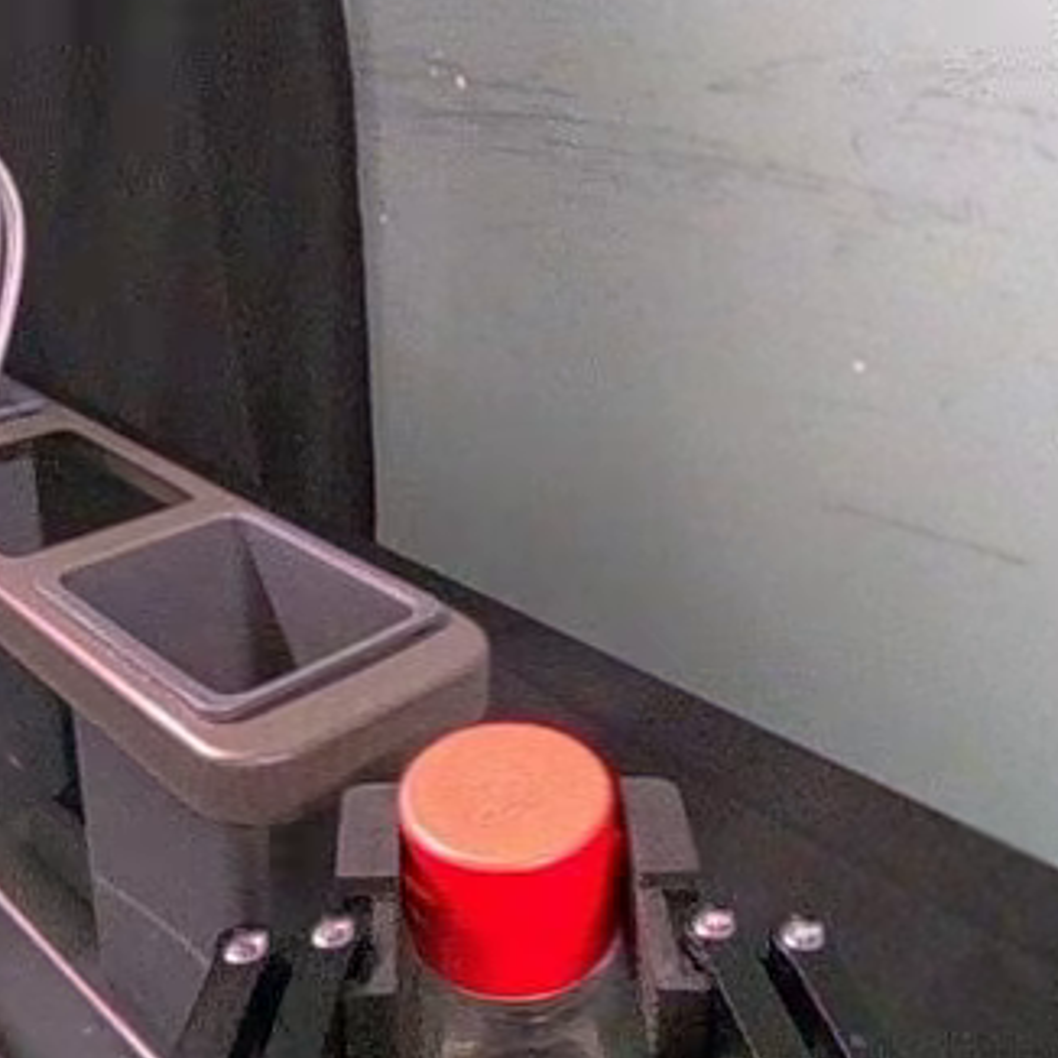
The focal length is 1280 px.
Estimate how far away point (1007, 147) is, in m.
0.64
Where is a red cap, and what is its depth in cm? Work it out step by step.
Location: (494, 933)
Opposite edges: (511, 725), (511, 994)
Size in pixels = 994 - 725 = 269 px
Actual size ≈ 2.9 cm
Depth = focal length · actual size / size in pixels = 1280 · 2.9 / 269 = 13.8 cm
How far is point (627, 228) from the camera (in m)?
0.82
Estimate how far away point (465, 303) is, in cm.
94.1
